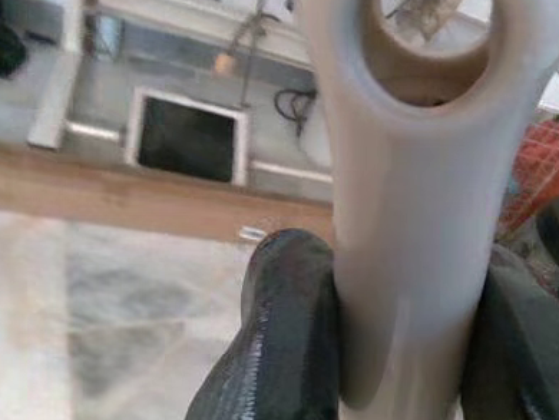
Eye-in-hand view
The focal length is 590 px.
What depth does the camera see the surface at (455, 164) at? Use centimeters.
6.0

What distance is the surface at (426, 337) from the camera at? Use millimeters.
76

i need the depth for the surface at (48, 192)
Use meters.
1.033

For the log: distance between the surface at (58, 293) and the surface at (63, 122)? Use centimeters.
34.6

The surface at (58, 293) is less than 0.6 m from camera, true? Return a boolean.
False

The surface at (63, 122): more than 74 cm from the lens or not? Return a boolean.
True

